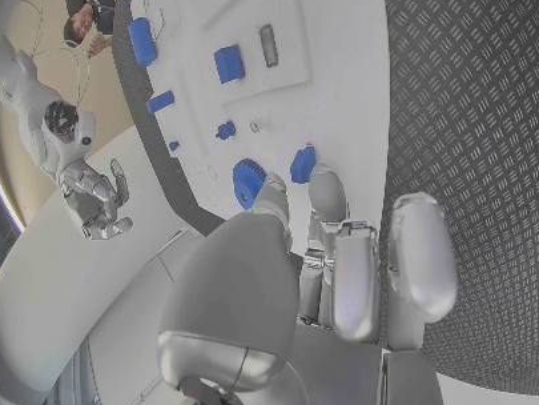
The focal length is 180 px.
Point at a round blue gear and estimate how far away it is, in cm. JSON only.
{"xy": [249, 177], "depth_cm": 18.8}
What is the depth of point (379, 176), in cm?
11.5
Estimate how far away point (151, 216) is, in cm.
116.5
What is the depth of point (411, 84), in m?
0.078
